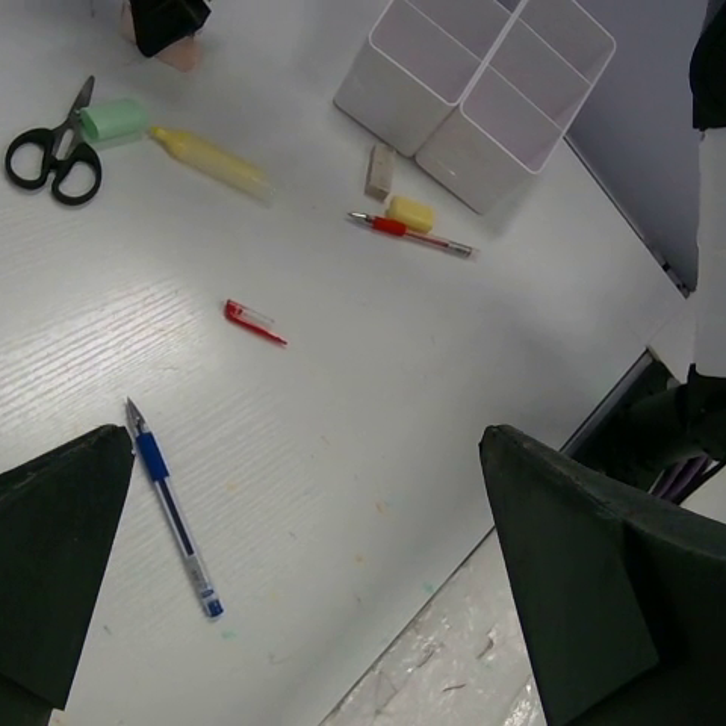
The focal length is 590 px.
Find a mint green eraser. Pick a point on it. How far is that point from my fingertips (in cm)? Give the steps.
Where the fingertips would meet: at (304, 435), depth ≈ 14.9 cm
Mint green eraser: at (114, 120), depth ≈ 40.8 cm
Forward = object depth - fingertip depth = 40.8 - 14.9 = 25.9 cm
Right of the fingertips ≈ -14.3 cm
Down from the fingertips ≈ -19.0 cm
Total distance = √(forward² + right² + down²) = √(25.9² + (-14.3)² + (-19.0)²) = 35.2 cm
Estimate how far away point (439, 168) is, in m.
0.548
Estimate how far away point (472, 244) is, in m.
0.553
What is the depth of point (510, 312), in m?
0.541
